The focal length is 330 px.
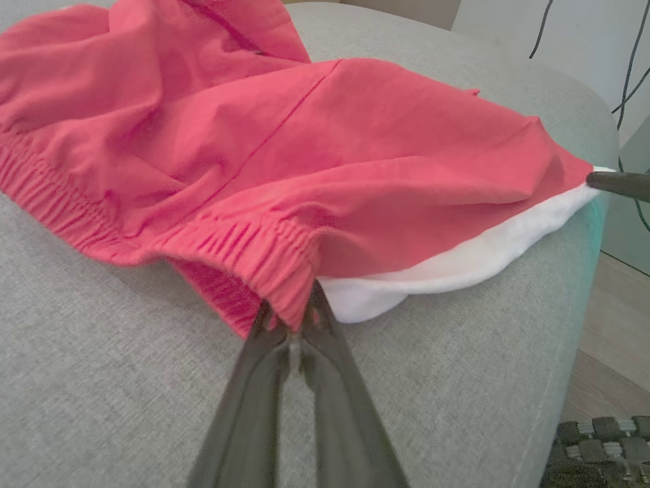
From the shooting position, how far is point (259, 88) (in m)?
0.151

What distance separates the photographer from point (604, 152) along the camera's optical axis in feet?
1.115

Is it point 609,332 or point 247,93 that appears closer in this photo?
point 247,93

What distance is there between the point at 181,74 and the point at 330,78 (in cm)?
7.1

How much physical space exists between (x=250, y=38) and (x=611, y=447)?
0.454 m

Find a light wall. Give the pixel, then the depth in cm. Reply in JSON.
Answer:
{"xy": [577, 41], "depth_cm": 80.0}

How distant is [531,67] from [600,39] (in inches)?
20.86

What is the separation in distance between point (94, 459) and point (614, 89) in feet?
3.649

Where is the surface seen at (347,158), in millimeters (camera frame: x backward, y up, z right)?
(-167, 42, 11)

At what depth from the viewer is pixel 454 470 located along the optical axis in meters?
0.122

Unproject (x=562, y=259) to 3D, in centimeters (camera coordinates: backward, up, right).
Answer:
(-21.6, -1.0, 14.7)

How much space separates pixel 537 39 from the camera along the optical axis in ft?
2.749

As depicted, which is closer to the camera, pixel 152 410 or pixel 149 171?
pixel 152 410

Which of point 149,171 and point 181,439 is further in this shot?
point 149,171

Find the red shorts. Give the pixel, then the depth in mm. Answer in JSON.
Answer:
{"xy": [266, 156], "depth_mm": 152}

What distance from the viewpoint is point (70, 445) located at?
0.091m

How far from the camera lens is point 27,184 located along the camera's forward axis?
0.363 feet

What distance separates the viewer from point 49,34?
0.407 feet

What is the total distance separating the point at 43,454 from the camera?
0.286 feet
